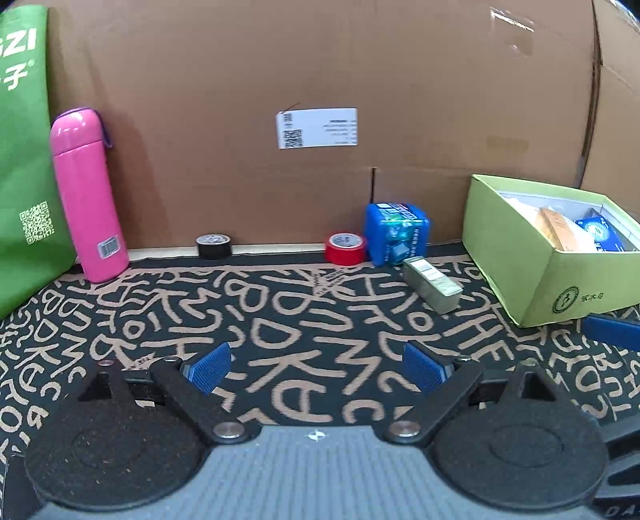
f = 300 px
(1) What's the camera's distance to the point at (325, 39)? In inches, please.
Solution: 9 in
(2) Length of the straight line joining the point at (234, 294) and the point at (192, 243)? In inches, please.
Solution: 5 in
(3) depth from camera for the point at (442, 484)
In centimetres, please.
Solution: 4 cm
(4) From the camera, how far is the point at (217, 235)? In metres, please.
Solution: 0.34 m
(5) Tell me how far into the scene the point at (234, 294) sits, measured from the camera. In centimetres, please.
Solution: 27 cm
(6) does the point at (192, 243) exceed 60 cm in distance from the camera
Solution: no
